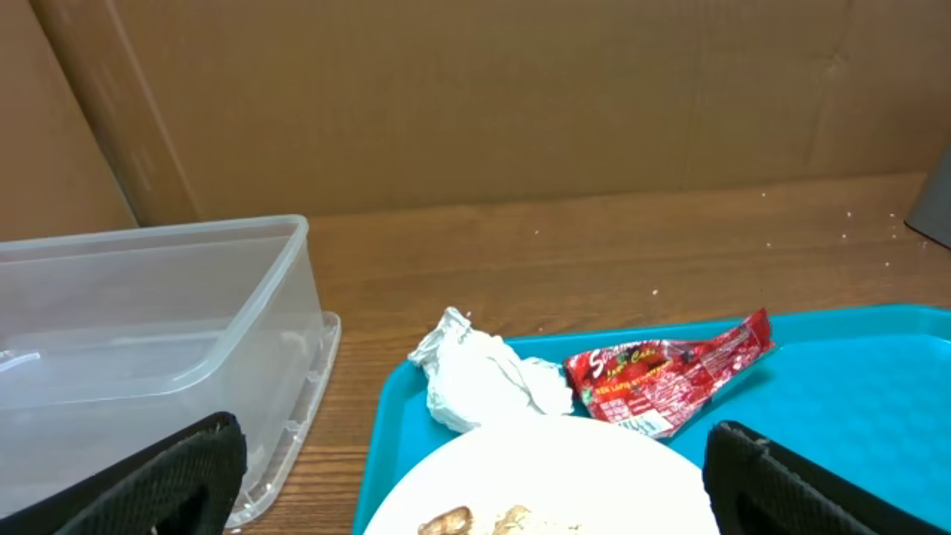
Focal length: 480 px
Input: Placing a thin print of this photo face down on a lightbox and looking down through the paper, which side would the red wrapper appear on: right or left? Format: JSON
Output: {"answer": "left"}
Input: From the camera's view, to which side is the red wrapper displaced from the gripper, right or left? Format: JSON
Output: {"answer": "right"}
